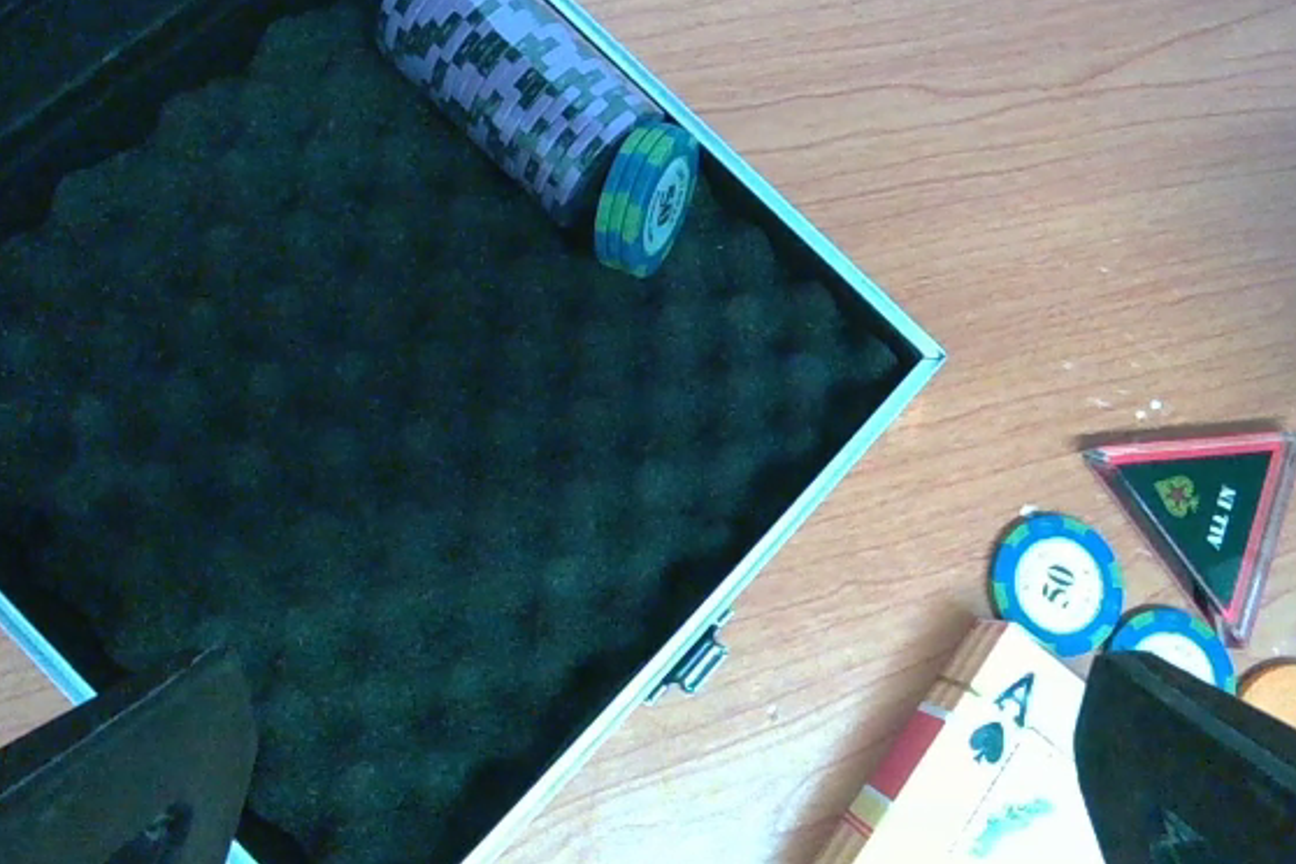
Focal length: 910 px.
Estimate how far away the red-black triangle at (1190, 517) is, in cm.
28.7
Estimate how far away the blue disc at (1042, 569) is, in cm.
26.0
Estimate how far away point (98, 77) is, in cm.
22.0
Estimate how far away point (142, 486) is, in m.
0.22
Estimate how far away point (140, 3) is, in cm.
22.0
